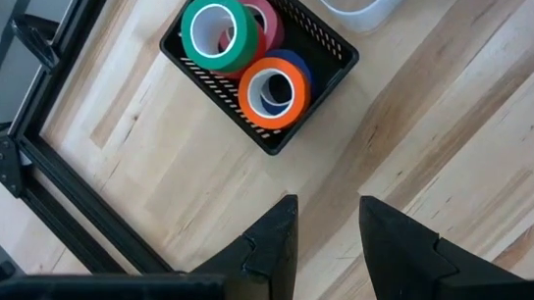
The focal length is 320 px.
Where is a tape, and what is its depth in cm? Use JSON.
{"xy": [240, 48], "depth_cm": 25.2}
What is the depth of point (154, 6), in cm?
35.2
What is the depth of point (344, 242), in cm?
32.3
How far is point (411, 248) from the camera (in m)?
0.069
